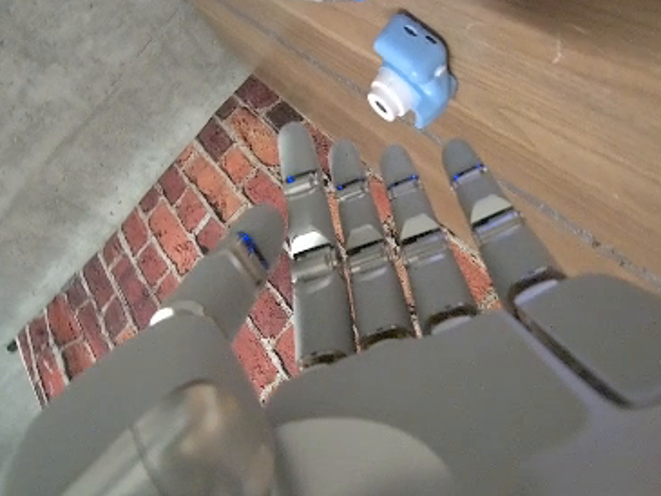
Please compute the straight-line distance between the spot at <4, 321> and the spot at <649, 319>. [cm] about 130.8 cm
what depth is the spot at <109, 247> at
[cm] about 96.2 cm
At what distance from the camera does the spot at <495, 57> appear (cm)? about 25.3 cm
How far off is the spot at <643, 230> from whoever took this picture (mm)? about 273 mm
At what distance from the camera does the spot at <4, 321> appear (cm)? about 101.5 cm
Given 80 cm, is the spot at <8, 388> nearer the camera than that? no
